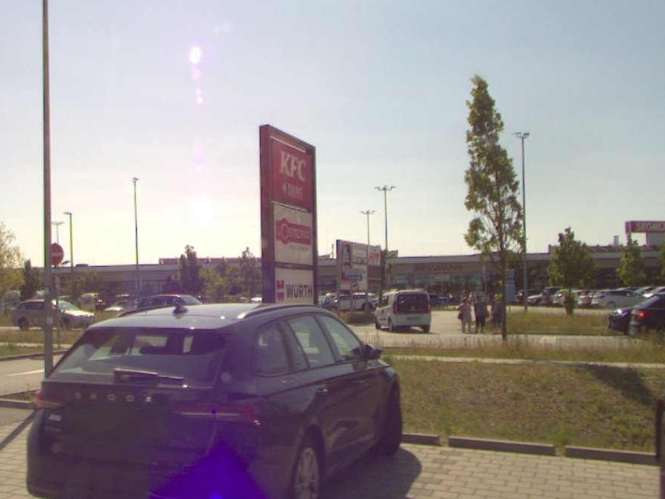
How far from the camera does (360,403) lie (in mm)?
6041

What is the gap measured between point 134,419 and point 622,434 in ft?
34.4

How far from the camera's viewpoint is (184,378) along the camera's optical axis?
412cm

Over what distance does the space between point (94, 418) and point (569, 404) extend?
10.9m

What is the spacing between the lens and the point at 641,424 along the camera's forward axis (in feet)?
42.3

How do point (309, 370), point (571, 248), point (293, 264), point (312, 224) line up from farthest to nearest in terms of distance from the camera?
point (571, 248) > point (312, 224) > point (293, 264) > point (309, 370)

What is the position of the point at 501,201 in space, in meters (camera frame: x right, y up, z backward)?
(4.33, 1.17, -20.69)

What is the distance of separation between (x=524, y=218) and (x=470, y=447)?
1332cm

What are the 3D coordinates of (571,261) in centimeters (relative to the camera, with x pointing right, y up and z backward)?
(1339, -78, -4538)

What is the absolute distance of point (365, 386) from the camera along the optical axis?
601cm

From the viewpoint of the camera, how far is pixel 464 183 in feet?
68.2

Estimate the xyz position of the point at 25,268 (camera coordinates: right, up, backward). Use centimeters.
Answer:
(-2307, -124, -5278)

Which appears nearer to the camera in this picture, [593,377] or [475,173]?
[593,377]

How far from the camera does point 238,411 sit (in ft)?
13.6

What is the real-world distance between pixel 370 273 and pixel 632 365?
1225 inches

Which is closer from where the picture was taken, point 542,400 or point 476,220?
point 542,400

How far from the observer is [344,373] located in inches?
221

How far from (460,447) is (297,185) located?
320 inches

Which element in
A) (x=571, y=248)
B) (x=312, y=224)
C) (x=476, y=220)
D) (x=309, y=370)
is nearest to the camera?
(x=309, y=370)

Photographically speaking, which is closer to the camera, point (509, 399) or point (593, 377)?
point (509, 399)

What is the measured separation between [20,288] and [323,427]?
59.2 m

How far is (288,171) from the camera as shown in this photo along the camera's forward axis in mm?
14611

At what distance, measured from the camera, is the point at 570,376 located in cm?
1474
